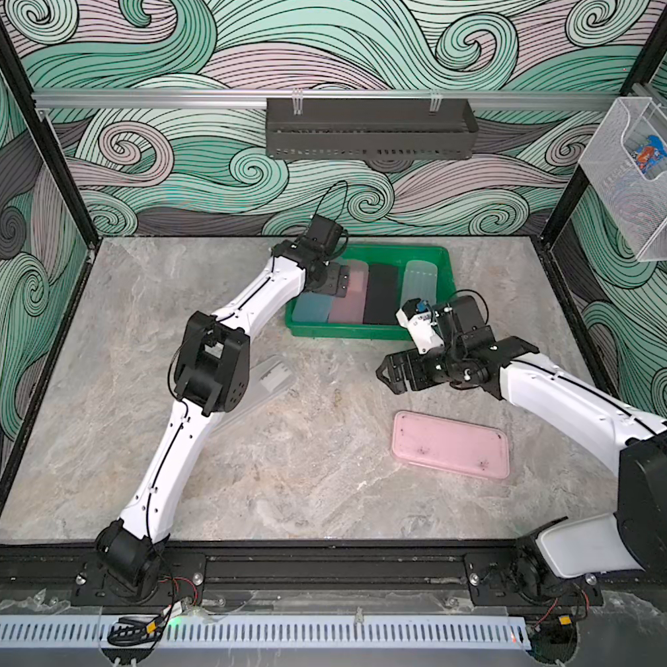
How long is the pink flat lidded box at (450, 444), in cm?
21.4
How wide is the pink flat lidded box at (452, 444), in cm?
9.4
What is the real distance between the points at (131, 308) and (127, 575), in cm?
58.1
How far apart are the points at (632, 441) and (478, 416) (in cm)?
48.7
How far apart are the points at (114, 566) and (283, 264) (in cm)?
48.7
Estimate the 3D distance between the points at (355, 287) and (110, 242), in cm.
63.6
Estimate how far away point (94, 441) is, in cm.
89.5
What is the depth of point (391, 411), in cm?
93.4
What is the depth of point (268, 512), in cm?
81.7
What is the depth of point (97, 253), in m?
1.21
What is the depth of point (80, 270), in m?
1.24
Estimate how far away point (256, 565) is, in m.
0.77
